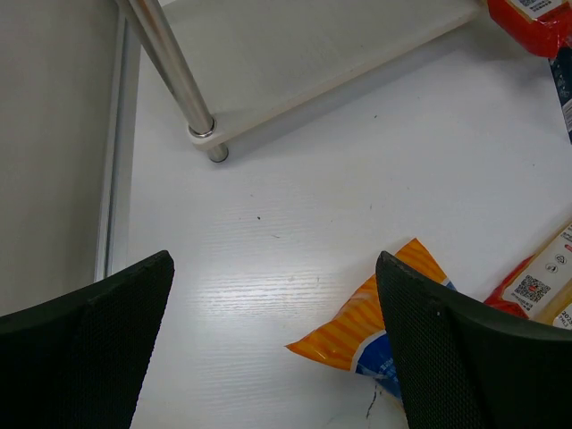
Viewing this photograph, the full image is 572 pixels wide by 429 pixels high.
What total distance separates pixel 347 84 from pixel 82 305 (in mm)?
440

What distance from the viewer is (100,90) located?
0.501m

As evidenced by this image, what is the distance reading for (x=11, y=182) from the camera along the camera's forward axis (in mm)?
343

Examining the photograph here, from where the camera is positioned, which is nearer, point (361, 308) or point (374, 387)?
point (361, 308)

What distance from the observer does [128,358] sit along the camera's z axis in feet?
0.351

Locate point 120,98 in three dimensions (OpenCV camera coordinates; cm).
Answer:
(-23.3, -16.7, 49.0)

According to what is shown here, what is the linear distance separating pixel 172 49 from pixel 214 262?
0.224m

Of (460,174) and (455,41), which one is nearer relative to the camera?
(460,174)

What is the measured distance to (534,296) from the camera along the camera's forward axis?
1.121ft

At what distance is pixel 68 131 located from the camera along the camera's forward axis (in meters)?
0.435

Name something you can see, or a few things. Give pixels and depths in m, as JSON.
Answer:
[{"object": "bench", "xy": [295, 205], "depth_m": 0.416}, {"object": "blue-orange bag", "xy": [362, 333], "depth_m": 0.282}, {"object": "shelf", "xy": [314, 54], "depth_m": 0.395}]

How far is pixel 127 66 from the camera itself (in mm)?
501

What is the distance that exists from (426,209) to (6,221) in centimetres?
43.9

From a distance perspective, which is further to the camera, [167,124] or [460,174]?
[167,124]

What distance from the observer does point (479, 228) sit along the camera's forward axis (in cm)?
39.6

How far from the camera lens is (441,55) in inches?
18.27

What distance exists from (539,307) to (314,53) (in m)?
0.352

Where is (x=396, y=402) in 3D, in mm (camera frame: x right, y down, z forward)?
(111, 185, 349)
